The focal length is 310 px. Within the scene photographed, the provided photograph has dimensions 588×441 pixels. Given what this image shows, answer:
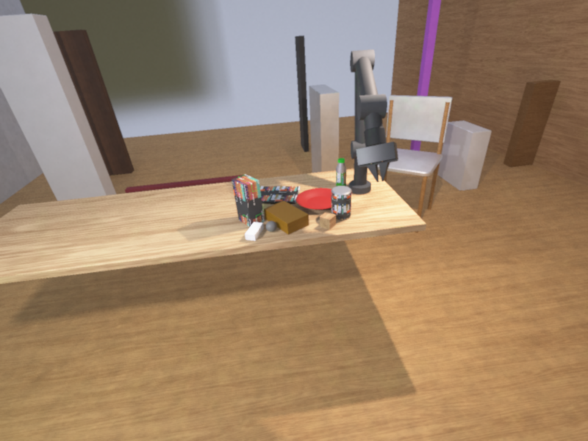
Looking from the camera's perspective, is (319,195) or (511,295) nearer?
(319,195)

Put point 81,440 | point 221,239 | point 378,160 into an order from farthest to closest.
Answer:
point 81,440
point 221,239
point 378,160

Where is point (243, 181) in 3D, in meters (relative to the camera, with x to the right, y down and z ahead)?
(-0.179, -0.140, 1.105)

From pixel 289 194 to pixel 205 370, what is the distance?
2.869 feet

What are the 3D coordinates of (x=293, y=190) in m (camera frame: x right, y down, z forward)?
(-0.002, -0.133, 1.390)

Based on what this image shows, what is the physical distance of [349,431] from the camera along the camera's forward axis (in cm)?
114.1

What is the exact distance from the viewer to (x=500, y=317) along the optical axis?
153.8cm

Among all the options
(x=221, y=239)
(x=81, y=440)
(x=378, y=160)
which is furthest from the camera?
(x=81, y=440)

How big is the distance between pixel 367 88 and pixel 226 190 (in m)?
0.774

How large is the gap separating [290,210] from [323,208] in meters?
0.156

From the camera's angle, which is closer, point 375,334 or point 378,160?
point 378,160

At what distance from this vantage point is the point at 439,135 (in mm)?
2212

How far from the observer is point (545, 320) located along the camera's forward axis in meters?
1.505

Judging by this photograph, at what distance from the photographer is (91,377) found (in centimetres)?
139.9

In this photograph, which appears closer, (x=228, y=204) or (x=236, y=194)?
(x=236, y=194)

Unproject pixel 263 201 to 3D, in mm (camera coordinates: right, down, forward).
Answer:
(-130, -83, 1321)

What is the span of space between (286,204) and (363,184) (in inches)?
14.44

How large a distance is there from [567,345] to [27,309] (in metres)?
2.799

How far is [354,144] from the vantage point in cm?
125.0

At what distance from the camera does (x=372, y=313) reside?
1611 mm

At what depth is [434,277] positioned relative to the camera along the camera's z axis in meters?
1.813

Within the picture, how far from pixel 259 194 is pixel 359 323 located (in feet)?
2.882

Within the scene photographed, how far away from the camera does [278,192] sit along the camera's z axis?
4.531 feet
